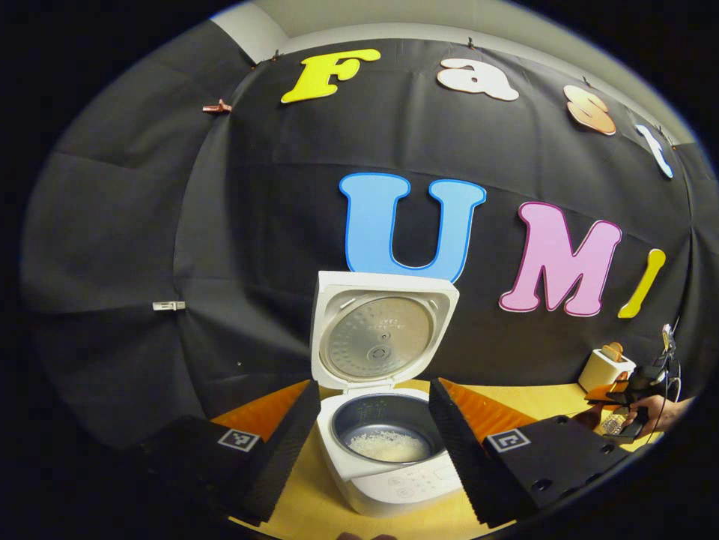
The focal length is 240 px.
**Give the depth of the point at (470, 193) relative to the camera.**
The camera is 47.9 cm from the point at (470, 193).

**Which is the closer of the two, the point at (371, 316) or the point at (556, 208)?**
The point at (371, 316) is closer.

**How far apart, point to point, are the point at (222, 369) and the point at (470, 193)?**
I get 93.3 cm.

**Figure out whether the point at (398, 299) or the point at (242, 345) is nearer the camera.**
Going with the point at (398, 299).

